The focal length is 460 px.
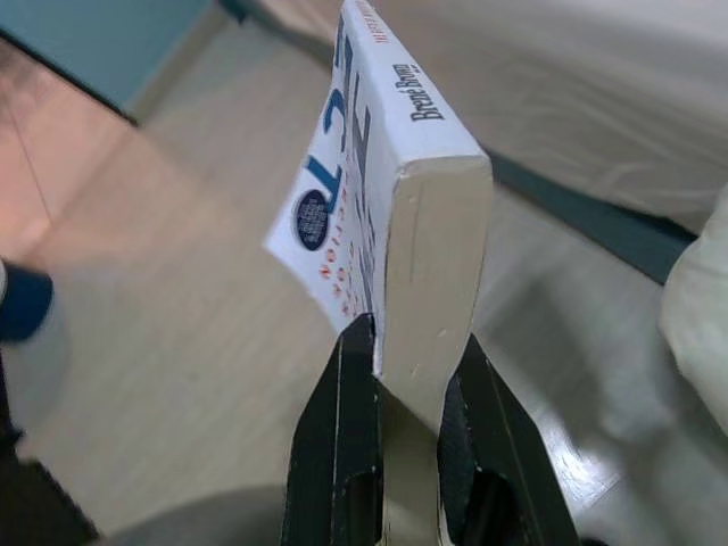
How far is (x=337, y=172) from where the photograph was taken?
0.193 m

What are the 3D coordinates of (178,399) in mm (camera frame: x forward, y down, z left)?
(931, 268, 374)

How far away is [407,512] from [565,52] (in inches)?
10.11

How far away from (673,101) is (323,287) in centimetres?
18.8

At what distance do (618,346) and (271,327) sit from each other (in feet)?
1.894

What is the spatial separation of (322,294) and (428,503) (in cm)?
11.6

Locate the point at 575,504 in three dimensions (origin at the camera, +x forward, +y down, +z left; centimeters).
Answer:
(56.4, 29.2, -26.2)

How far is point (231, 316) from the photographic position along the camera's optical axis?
931 millimetres

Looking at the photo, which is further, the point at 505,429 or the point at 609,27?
the point at 609,27

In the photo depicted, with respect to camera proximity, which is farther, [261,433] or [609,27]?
[261,433]

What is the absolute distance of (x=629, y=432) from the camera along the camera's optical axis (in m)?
0.556

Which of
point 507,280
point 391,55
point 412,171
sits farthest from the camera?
point 507,280

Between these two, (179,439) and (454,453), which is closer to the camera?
(454,453)

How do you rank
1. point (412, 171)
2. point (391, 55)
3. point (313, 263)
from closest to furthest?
1. point (412, 171)
2. point (391, 55)
3. point (313, 263)

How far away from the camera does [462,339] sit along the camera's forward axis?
0.071 meters

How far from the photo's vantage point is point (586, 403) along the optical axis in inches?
23.07

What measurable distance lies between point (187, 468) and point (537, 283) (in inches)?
27.87

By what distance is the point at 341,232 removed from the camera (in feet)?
0.619

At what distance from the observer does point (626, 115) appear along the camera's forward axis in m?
0.252

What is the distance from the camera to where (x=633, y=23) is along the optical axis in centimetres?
21.7

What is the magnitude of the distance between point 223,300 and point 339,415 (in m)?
0.934

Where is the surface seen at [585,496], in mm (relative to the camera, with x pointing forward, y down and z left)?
(560, 281, -272)

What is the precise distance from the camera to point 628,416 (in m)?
0.561
